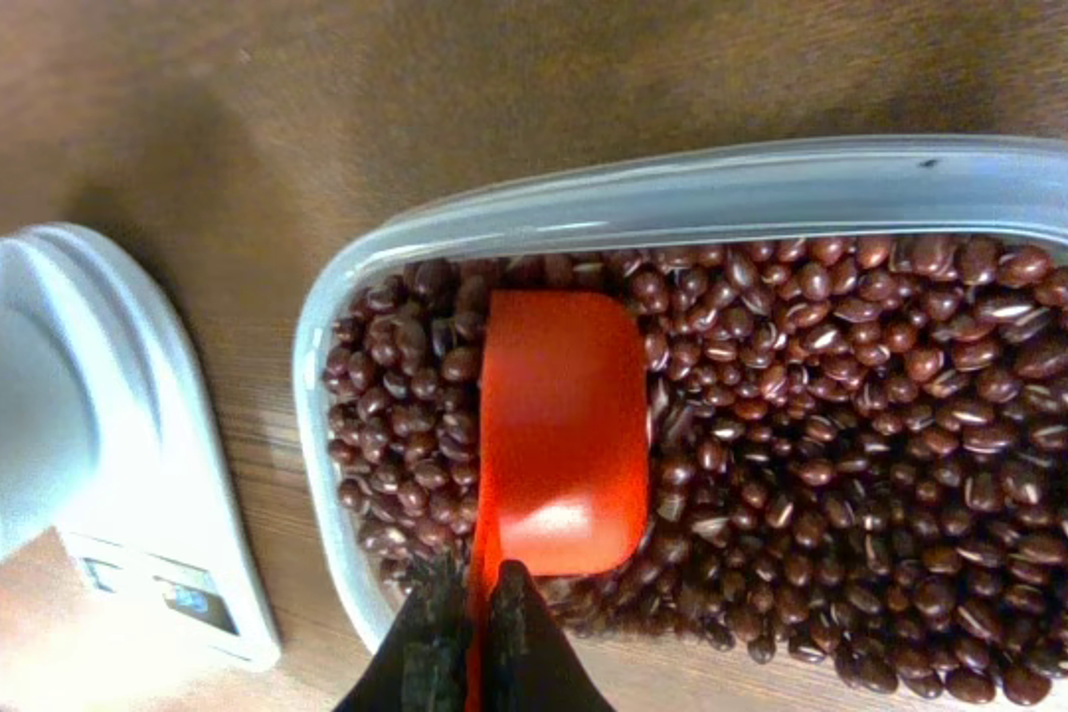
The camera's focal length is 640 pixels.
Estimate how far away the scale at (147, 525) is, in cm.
30.8
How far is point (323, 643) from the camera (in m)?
0.300
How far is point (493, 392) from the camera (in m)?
0.115
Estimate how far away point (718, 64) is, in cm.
15.1
